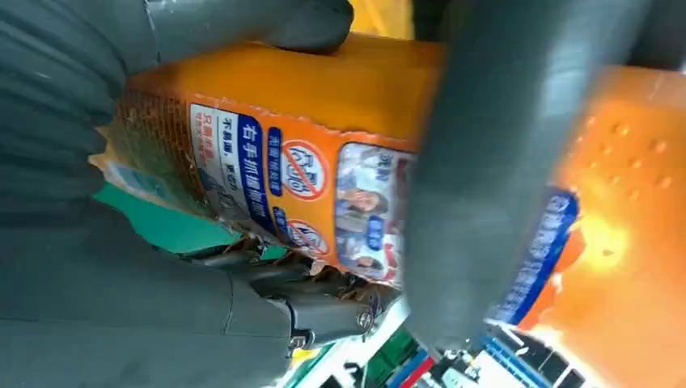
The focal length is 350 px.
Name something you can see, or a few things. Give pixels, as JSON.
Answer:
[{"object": "labelled bottle", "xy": [323, 105]}]

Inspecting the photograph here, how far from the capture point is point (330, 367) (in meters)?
0.793

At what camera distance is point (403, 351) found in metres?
1.985
